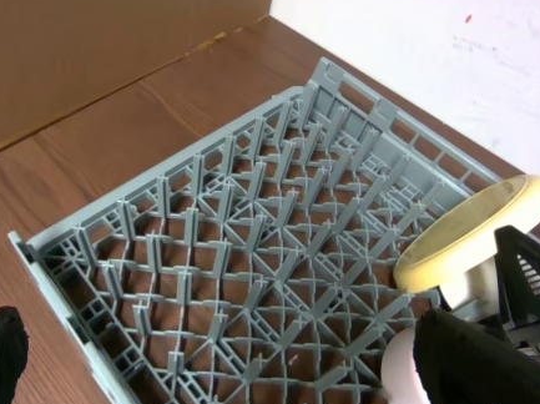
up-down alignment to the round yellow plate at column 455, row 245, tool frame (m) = down by 0.142
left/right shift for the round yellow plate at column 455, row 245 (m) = right by 0.226
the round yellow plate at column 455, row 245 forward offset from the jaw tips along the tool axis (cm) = 24.7
